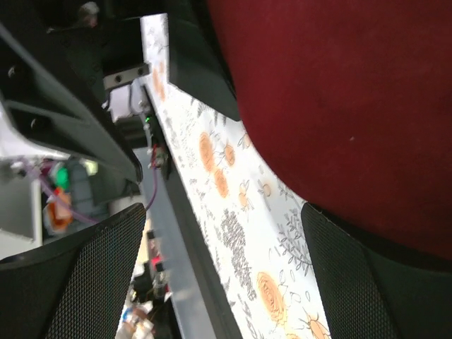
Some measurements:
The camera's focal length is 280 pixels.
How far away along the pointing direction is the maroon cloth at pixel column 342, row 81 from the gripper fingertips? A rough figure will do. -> Roughly 1 cm
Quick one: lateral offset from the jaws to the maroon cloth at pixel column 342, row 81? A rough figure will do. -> Right 4 cm
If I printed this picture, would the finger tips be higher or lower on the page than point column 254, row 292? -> Higher
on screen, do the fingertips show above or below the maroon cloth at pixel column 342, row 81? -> Below
